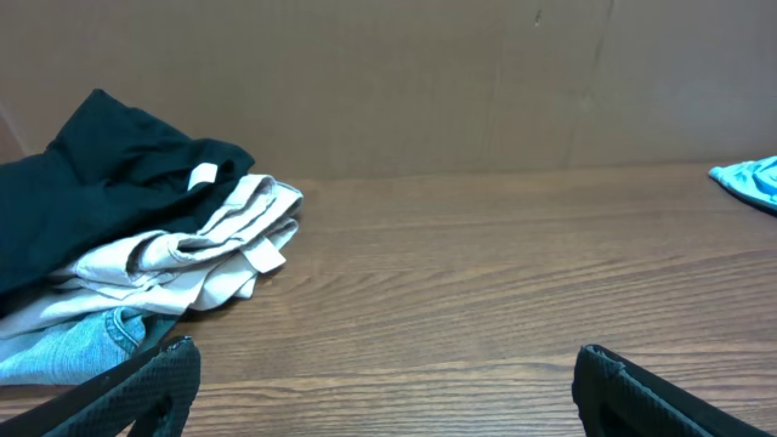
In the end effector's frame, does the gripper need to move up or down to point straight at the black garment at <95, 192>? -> down
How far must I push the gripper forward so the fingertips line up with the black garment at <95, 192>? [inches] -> 9
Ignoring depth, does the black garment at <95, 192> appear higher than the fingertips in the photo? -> yes
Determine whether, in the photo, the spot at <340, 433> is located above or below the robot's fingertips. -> below
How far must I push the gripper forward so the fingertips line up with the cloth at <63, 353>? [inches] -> 5
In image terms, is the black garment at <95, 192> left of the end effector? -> yes
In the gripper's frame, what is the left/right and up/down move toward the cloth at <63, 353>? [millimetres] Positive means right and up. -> -225, -130
